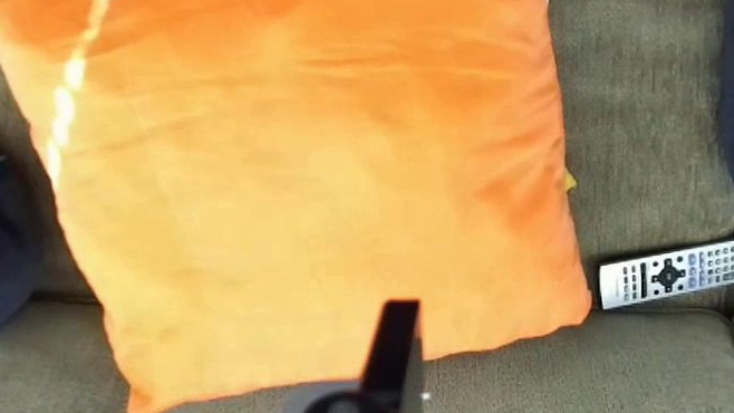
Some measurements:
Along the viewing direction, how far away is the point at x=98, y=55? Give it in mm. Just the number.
531
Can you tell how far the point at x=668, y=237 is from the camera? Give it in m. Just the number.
0.857
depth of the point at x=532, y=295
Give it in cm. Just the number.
60.9
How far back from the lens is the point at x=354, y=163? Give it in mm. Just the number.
541
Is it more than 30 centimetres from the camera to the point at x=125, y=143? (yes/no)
Yes
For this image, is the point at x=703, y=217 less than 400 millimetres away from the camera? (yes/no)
No
